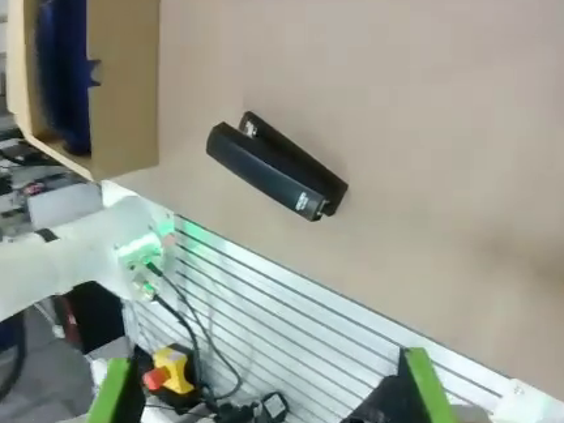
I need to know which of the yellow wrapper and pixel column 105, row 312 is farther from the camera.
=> not found
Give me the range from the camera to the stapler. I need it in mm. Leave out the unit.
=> 366
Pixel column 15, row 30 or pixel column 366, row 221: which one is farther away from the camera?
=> pixel column 15, row 30
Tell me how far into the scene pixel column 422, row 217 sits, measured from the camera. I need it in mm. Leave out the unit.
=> 336
